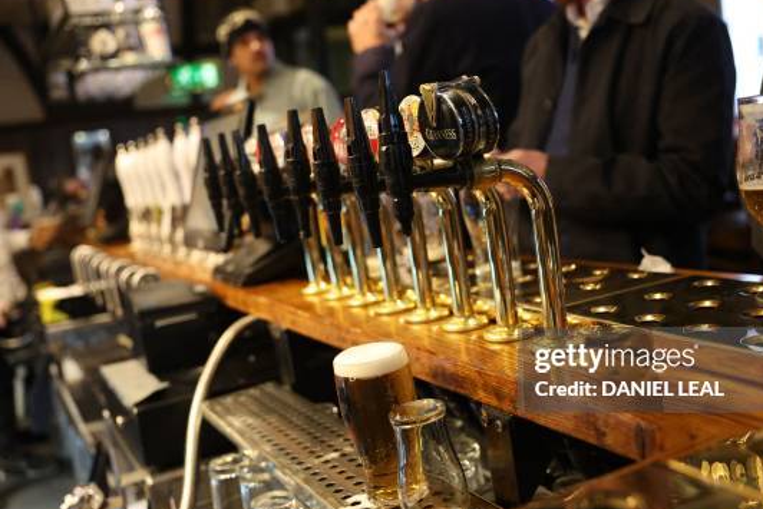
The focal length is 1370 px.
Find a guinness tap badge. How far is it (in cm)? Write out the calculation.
Pixel: (458, 118)
Opposite edges: (429, 83), (485, 152)
Span in pixels = √((485 − 429)² + (152 − 83)²) = 89 px
Actual span ≈ 9.0 cm
Depth = focal length × actual span ÷ span in pixels = 1370 × 9.0 ÷ 89 = 138.5 cm
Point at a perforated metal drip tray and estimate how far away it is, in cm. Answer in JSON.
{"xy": [320, 463], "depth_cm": 157.4}
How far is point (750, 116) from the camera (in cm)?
136.0
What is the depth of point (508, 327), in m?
1.458
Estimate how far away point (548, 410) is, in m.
1.283
